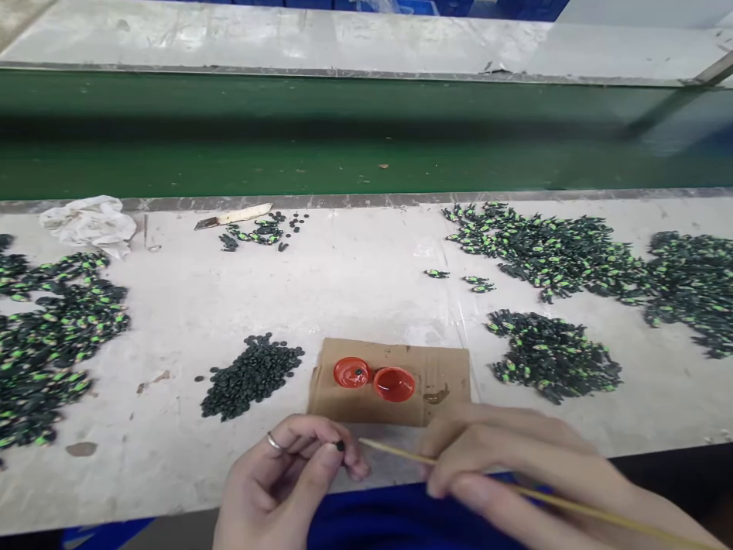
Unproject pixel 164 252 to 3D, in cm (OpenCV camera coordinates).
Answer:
(-25.4, -3.7, 28.1)

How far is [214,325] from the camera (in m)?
0.255

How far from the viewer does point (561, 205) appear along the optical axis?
0.401 meters

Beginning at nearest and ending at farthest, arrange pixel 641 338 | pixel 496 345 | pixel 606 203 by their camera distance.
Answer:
pixel 496 345 < pixel 641 338 < pixel 606 203

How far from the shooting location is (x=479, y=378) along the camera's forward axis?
0.897 ft

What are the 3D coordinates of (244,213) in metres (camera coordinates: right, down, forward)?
(-0.167, -0.110, 0.312)

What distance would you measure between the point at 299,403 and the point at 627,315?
423 mm

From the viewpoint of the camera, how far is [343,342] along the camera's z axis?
0.269m

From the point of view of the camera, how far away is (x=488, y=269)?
33.5cm

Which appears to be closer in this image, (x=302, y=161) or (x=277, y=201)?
(x=277, y=201)

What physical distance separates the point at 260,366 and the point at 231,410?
0.057m

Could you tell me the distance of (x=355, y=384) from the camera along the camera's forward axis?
0.224 m

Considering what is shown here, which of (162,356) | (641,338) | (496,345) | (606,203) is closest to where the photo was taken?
(162,356)

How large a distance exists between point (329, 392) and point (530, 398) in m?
0.214

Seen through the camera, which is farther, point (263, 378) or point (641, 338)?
point (641, 338)

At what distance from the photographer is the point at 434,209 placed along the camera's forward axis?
365mm

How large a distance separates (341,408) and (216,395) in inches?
4.95

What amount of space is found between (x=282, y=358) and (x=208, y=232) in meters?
0.228

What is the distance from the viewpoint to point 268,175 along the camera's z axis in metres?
0.358

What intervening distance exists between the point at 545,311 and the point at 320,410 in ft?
1.011

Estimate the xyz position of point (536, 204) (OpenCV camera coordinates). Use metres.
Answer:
(0.259, -0.144, 0.392)

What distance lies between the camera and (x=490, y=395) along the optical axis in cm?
26.8

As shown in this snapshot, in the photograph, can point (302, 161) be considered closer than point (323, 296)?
No
